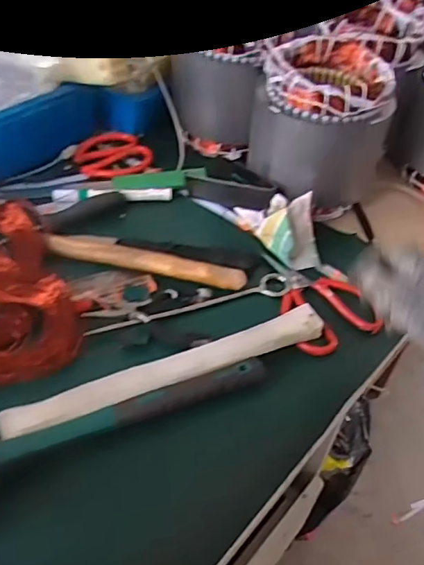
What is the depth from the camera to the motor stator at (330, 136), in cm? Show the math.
Opposite edges: (321, 35), (322, 216)
Actual span across the line of sight: about 21.8 cm
Apparent span = sqrt((322 - 321)^2 + (216 - 35)^2) = 181 px
Focal length: about 520 px
Distance = focal length * actual span / apparent span = 520 * 21.8 / 181 = 62.6 cm
